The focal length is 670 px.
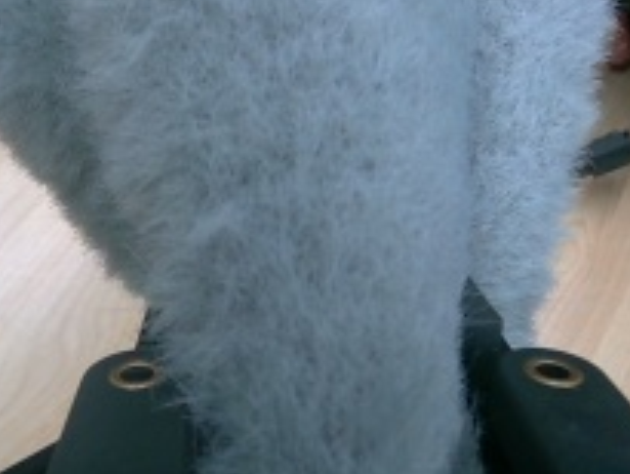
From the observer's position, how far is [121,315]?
0.927ft

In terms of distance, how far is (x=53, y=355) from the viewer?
269mm

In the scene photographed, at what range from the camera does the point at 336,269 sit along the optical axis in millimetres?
73

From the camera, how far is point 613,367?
0.333 meters

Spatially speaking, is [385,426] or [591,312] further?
[591,312]

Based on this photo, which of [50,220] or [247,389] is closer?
[247,389]

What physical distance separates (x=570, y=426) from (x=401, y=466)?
1.8 cm

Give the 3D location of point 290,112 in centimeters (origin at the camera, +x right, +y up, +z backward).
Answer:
(-0.3, 1.3, -7.4)

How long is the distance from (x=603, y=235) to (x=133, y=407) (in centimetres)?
34.1

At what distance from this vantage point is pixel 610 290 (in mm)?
353

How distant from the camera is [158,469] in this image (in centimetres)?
6.2

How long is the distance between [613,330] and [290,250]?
1.026 feet

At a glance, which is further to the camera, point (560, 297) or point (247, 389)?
point (560, 297)

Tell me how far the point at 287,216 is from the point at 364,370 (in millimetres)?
19

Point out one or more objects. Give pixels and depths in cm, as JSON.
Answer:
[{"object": "mitten", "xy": [271, 176], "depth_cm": 7.3}]

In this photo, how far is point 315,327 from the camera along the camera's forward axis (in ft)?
0.237

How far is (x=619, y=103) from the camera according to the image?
40.8cm

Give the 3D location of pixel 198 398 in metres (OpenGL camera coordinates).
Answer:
(-0.013, -0.018, -0.074)
